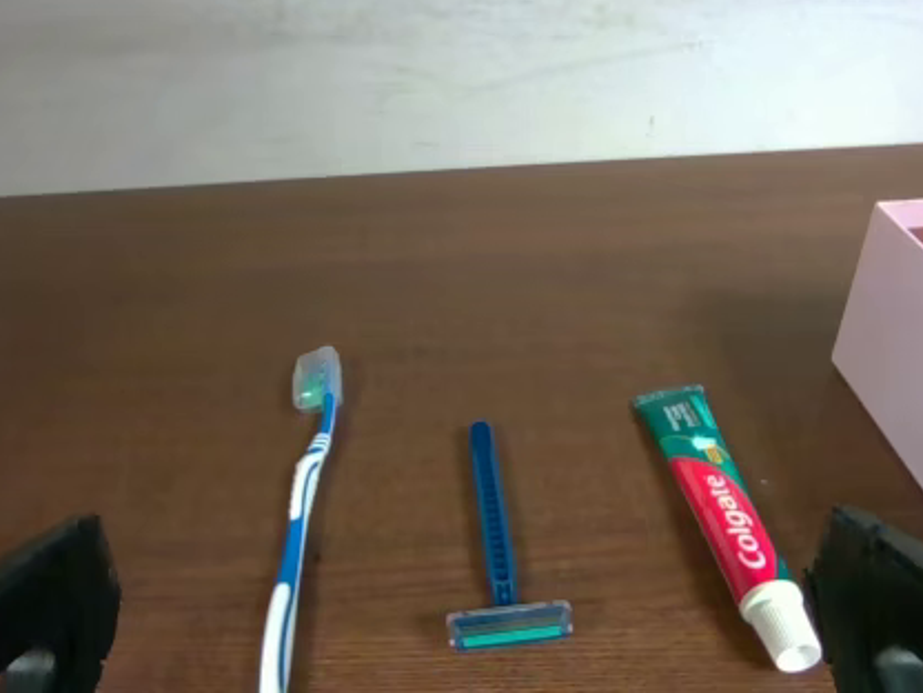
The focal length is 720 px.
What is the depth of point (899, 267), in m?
0.315
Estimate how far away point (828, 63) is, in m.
0.583
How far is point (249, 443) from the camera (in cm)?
35.9
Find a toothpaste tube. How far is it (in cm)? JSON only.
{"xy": [673, 412], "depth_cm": 34.4}
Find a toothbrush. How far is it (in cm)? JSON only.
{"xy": [318, 389], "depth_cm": 37.7}
